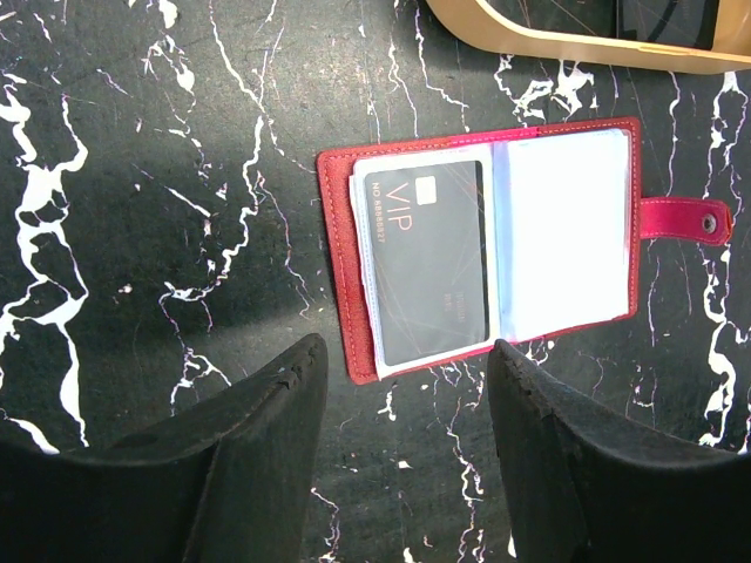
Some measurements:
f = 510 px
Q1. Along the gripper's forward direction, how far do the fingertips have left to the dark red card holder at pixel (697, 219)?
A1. Approx. 99 millimeters

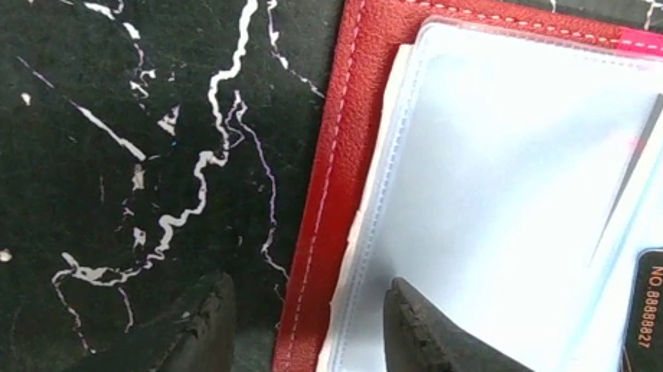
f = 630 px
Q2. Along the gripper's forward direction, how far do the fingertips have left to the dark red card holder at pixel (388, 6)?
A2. Approx. 32 millimeters

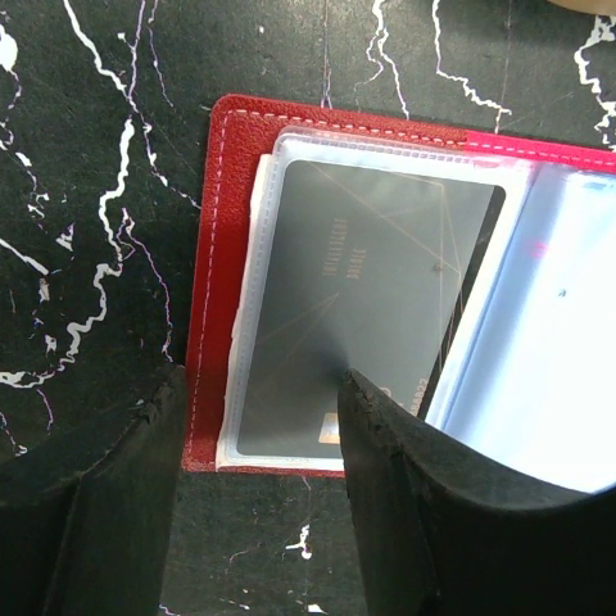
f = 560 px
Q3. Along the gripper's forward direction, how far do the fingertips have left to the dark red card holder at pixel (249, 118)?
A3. Approx. 28 millimeters

